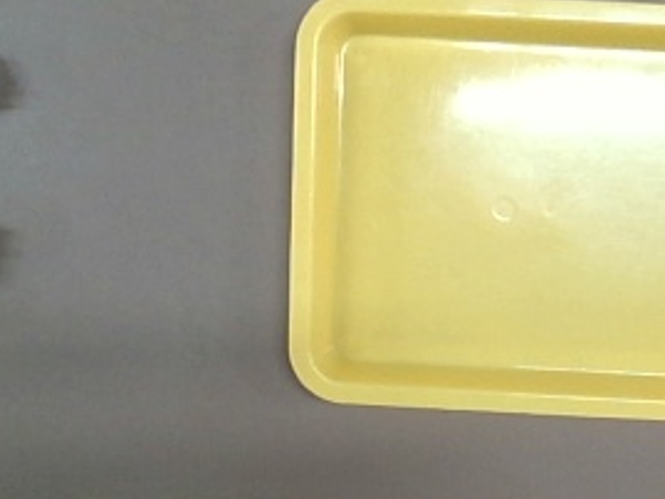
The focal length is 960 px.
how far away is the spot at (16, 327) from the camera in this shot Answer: 69.8 centimeters from the camera.
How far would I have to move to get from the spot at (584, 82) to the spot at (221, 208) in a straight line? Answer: About 25.6 centimeters.
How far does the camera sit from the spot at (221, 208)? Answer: Somewhere near 66.8 centimeters.
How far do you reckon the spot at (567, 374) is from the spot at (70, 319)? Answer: About 34.4 centimeters apart.
